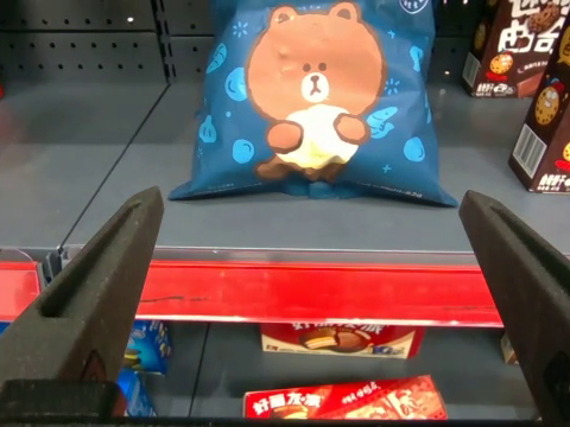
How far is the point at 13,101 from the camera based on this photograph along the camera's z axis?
42.2cm

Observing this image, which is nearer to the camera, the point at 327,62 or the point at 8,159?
the point at 327,62

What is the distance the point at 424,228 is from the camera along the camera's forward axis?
257mm

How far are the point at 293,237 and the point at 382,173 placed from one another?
70 millimetres

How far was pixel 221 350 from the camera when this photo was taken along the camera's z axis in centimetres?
64.3

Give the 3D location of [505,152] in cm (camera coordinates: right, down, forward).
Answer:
(19.2, -5.3, 33.5)

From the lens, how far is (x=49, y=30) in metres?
0.433

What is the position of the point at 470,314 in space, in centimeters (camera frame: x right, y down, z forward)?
(11.7, 6.4, 24.4)

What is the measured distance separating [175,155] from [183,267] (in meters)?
0.127

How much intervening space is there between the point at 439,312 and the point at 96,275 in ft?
0.714

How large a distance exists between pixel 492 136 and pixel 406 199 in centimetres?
14.2

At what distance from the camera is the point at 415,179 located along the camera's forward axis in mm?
252

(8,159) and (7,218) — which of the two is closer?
(7,218)

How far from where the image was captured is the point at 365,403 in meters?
0.469

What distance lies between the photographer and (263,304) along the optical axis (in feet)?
0.808

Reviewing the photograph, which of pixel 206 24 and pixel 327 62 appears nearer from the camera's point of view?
pixel 327 62

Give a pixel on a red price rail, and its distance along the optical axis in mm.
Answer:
(312, 291), 244 mm

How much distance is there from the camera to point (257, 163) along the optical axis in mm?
248
